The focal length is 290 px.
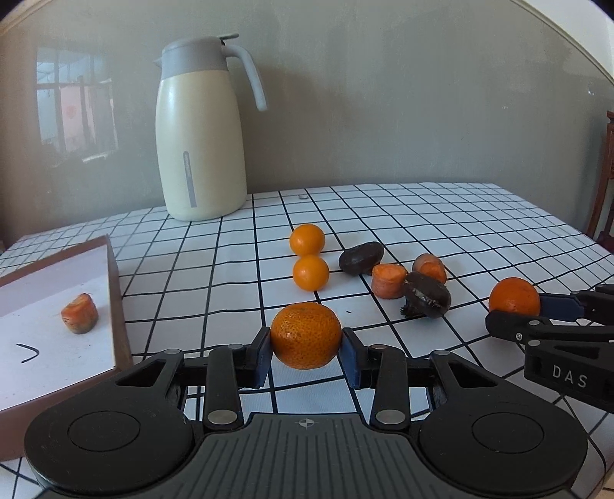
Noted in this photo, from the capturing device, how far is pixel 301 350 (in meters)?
0.13

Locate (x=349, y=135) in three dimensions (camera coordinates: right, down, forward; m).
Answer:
(0.081, -0.246, 0.502)

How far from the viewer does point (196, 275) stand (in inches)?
11.04

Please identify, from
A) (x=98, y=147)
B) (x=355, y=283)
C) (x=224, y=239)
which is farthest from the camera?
(x=98, y=147)

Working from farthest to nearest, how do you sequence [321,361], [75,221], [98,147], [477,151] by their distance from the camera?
[477,151] → [75,221] → [98,147] → [321,361]

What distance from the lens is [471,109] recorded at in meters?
0.50

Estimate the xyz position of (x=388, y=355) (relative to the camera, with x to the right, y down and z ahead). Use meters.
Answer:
(0.029, 0.031, 0.094)

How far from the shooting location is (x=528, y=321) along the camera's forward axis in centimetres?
13.1

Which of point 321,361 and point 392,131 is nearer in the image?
point 321,361

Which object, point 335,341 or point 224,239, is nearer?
point 335,341

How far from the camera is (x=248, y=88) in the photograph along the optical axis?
42.5cm

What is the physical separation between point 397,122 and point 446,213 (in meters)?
0.23

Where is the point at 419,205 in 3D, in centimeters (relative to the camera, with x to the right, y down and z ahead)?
(18.5, -9.8, 43.9)

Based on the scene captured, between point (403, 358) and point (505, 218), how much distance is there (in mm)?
449

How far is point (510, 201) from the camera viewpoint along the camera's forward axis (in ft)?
1.58

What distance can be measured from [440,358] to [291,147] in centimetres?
48.2

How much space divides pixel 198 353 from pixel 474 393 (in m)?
0.18

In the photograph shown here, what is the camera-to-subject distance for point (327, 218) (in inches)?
15.50

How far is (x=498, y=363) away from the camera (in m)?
0.17

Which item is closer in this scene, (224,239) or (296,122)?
(224,239)

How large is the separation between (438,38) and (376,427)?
67.8cm

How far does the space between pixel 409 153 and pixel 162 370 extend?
1.935ft

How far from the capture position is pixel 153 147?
1.451 feet
